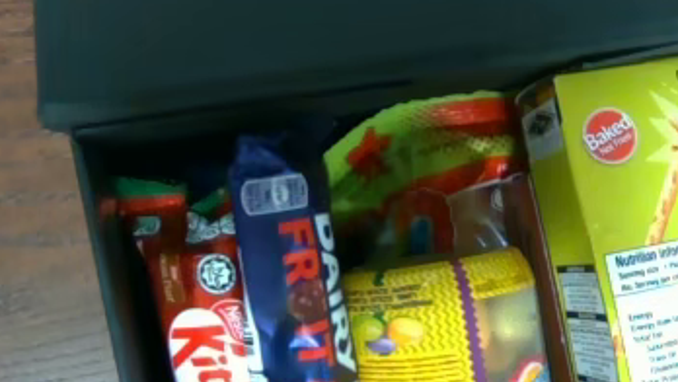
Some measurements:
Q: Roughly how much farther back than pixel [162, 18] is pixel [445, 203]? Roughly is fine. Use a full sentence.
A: The depth of pixel [445, 203] exceeds that of pixel [162, 18] by 4 cm.
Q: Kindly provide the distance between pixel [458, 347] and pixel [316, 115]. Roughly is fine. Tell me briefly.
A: The straight-line distance between pixel [458, 347] and pixel [316, 115] is 7 cm.
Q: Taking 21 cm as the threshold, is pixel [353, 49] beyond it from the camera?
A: No
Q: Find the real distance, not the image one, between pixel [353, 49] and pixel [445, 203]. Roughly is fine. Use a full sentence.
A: A straight line from pixel [353, 49] to pixel [445, 203] would be 6 cm long.
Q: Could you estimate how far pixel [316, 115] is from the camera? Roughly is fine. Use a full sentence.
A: As far as I can tell, pixel [316, 115] is 16 cm from the camera.
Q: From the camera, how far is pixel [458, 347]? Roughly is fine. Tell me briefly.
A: Pixel [458, 347] has a depth from the camera of 15 cm.
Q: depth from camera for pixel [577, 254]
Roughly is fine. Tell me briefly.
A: The camera's distance to pixel [577, 254] comes out to 15 cm.
